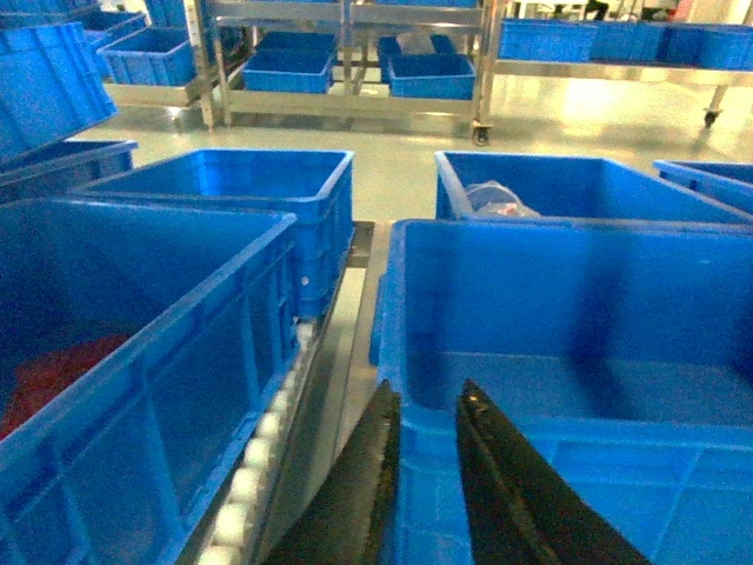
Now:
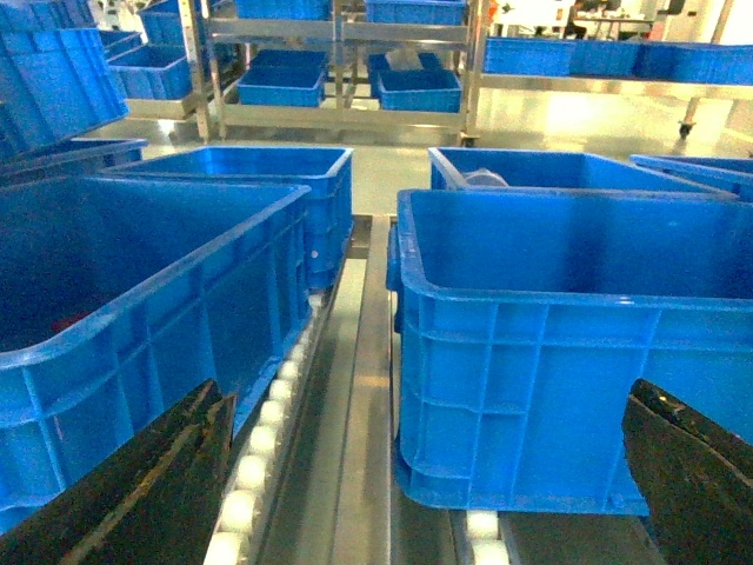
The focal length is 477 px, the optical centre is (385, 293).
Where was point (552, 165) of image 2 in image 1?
[568, 172]
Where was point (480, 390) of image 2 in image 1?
hidden
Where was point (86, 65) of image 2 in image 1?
[68, 64]
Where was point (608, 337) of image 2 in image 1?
[631, 473]
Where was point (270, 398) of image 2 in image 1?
[244, 464]
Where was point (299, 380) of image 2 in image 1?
[280, 436]
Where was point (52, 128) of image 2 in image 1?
[28, 138]
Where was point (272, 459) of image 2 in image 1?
[240, 548]
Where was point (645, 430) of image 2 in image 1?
on the gripper
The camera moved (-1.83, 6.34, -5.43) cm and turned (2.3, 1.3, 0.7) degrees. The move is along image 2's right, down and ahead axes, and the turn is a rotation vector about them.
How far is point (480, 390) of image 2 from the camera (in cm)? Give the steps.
Match in image 1: hidden, so can't triangulate
Estimated depth ≈ 28.1 cm
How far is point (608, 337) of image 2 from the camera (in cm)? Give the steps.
Match in image 1: (631, 473)
Lens distortion: small
Without the rotation = (631, 473) rotated by (-2.3, -1.3, -0.7) degrees = (624, 490)
Disparity in y = 490 - 337 = 153 px
Pixels from centre = 490 - 293 = 197 px
Depth = (focal length × move down - pixels from centre × move ahead) / disparity = (477 × 6.34 - 197 × (-5.43)) / 153 = (3024.18 - (-1069.71)) / 153 = 4093.89 / 153 = 26.8 cm
